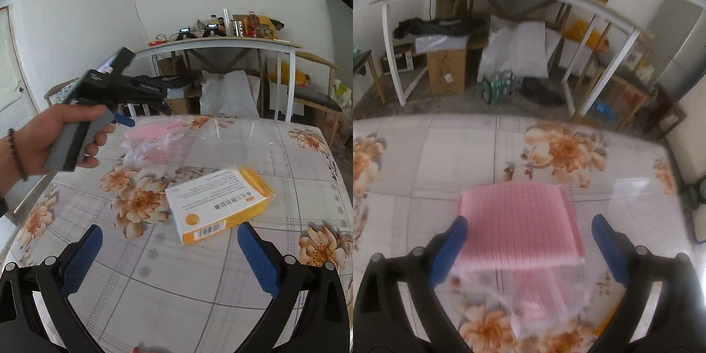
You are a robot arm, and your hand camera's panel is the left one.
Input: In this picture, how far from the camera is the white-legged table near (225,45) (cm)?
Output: 63.5 cm
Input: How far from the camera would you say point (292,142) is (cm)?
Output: 29.9 cm
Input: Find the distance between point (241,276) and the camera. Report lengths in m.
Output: 0.149 m
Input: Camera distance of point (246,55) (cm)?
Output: 143.5 cm
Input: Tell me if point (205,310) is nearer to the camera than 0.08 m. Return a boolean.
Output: false
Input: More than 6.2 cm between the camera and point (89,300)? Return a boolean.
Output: true
